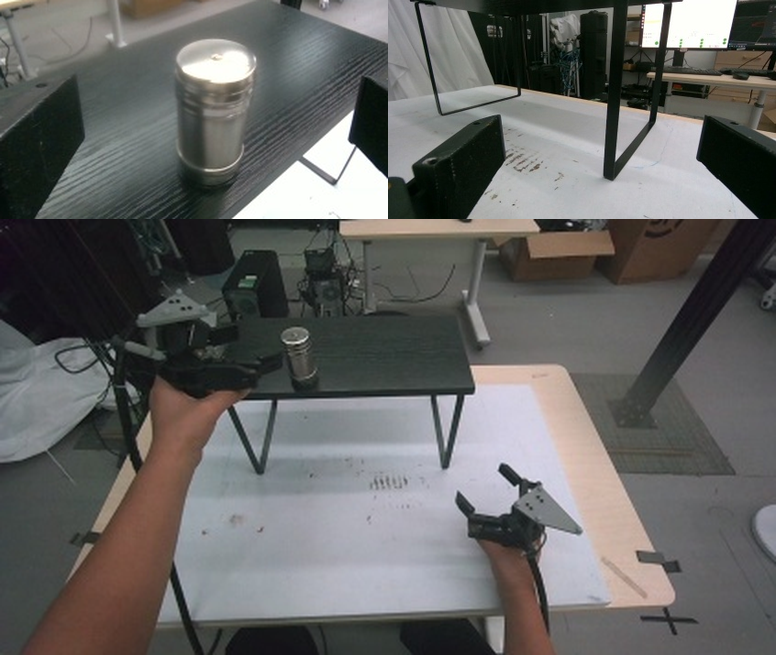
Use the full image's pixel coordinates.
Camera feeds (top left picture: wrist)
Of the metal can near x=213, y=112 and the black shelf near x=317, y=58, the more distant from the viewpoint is the black shelf.
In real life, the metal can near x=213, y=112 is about 87 millimeters long.
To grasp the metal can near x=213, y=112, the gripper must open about 37 millimeters.
